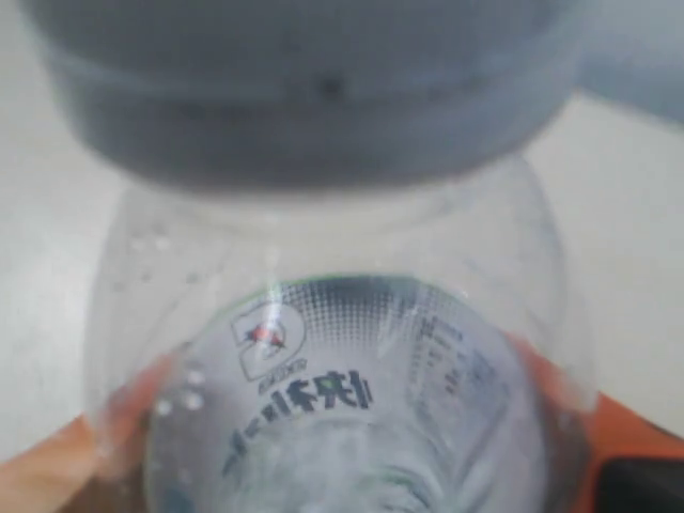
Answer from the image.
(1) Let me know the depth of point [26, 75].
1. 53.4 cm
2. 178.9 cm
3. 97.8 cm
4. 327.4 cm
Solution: 1
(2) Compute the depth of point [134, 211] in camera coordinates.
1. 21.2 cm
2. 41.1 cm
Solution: 2
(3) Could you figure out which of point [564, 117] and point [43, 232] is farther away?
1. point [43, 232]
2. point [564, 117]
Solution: 2
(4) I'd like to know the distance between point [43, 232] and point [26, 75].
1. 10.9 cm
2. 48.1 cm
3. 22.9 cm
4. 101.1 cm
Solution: 3
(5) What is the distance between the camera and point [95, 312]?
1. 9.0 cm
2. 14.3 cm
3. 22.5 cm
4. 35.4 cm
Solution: 4
